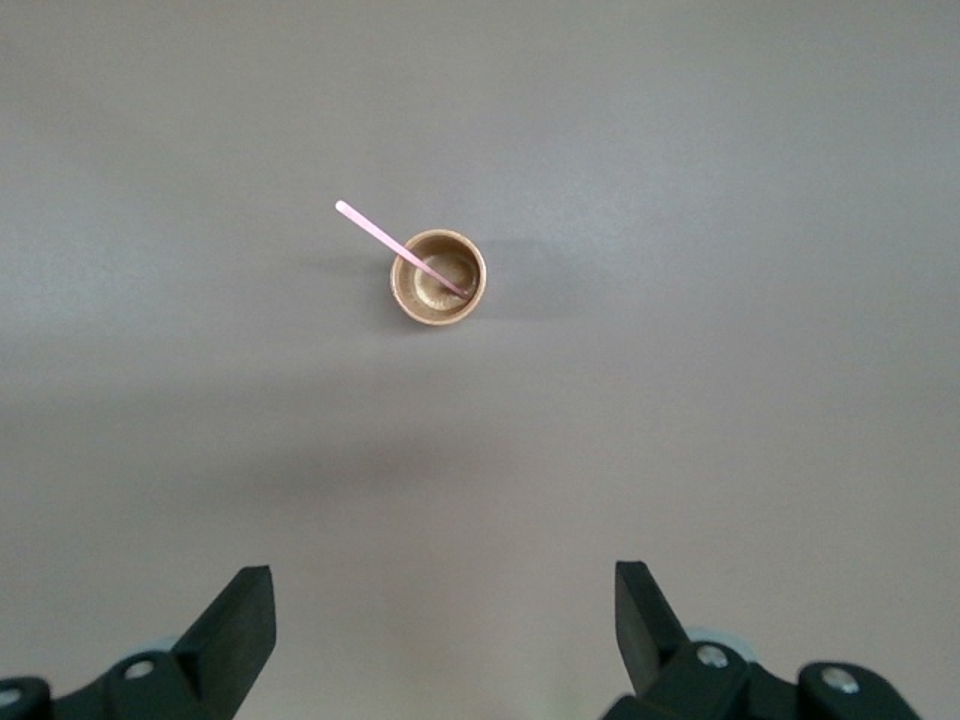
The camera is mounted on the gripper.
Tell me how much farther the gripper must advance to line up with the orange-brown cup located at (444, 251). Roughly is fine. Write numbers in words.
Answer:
Forty centimetres.
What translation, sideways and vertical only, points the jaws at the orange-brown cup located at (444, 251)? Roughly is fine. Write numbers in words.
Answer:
Left by two centimetres and up by twelve centimetres.
